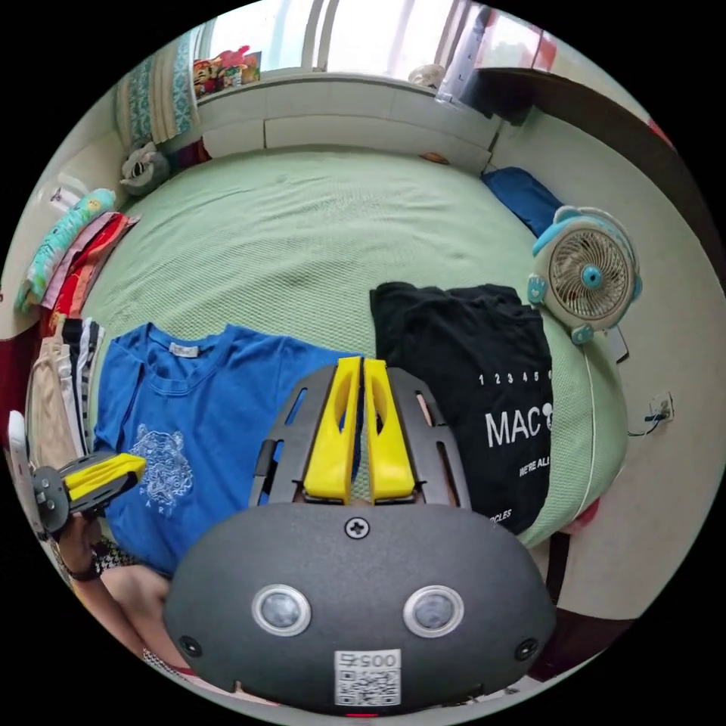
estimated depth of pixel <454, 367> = 23.7 centimetres.
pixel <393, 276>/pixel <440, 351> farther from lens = Pixel <393, 276>.
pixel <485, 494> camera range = 20.1 centimetres.
